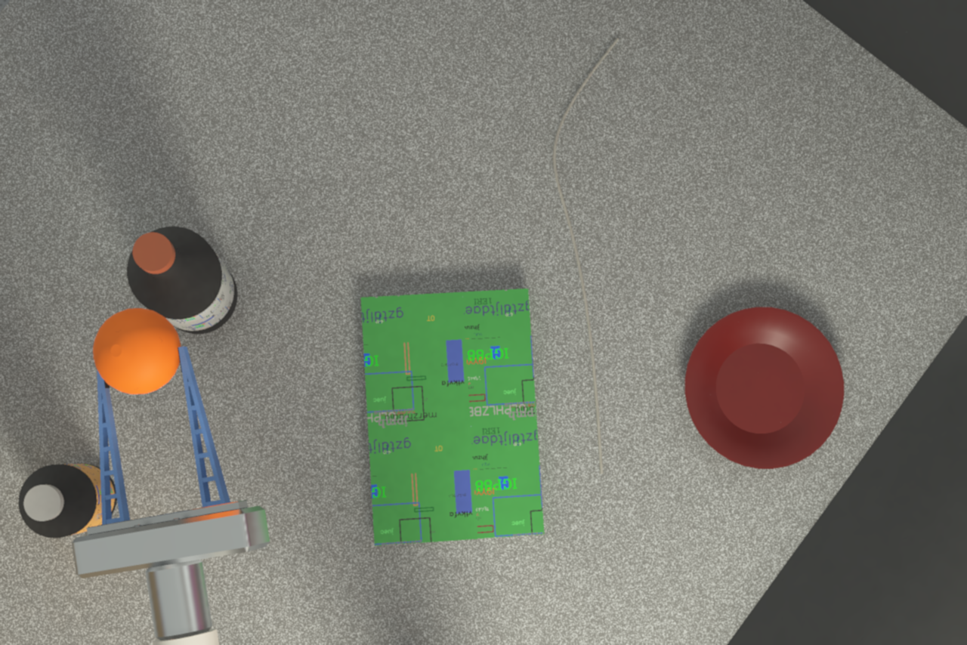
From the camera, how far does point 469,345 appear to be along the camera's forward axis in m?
1.423

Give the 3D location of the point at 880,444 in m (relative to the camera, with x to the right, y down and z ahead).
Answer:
(0.532, 0.163, 1.971)

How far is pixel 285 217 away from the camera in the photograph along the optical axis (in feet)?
4.721

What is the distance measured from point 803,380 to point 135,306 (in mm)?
658

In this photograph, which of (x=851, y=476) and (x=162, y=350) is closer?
(x=162, y=350)

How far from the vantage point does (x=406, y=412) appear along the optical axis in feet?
4.635

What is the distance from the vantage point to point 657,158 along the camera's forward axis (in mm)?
1473

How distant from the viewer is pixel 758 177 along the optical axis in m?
1.479

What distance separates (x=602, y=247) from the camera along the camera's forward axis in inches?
57.50

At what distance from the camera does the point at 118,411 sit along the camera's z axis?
1.410 m

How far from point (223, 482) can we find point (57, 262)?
0.405 meters

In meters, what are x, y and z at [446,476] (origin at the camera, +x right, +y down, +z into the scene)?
(-0.035, 0.147, 1.410)

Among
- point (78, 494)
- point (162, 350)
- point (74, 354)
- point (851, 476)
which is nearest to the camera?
point (162, 350)

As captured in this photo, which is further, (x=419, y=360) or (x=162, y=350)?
(x=419, y=360)

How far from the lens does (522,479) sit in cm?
141.5

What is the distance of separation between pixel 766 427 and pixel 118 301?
64.4 cm

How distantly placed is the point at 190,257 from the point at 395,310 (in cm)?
27.1

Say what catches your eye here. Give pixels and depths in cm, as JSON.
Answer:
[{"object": "bottle", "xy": [182, 279], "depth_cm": 119.7}]
